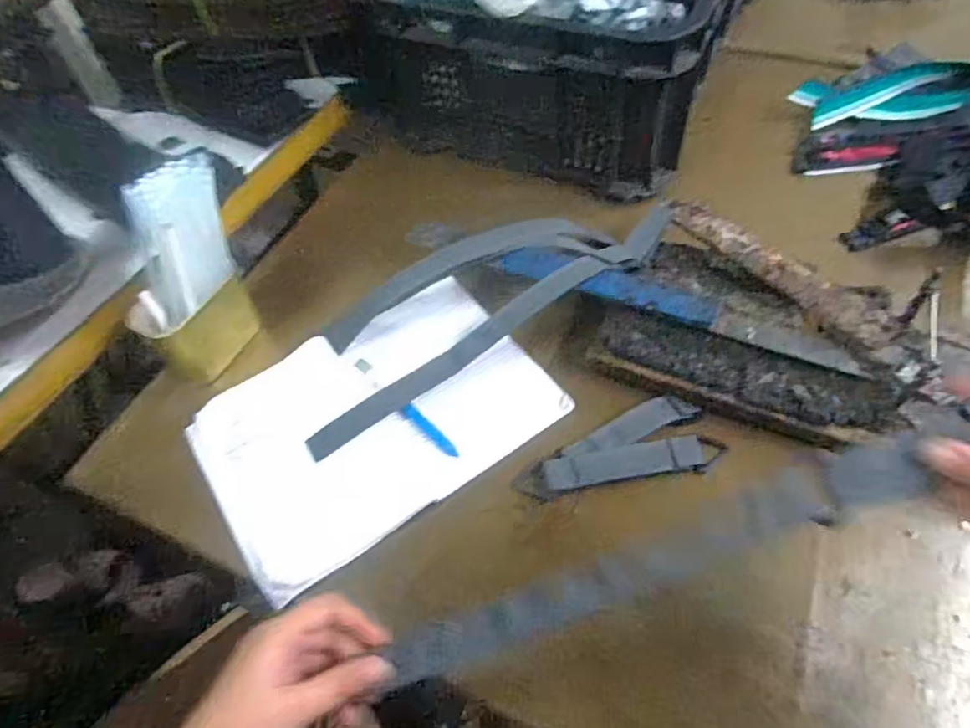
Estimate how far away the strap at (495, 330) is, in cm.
57.9
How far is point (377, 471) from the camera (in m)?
0.544
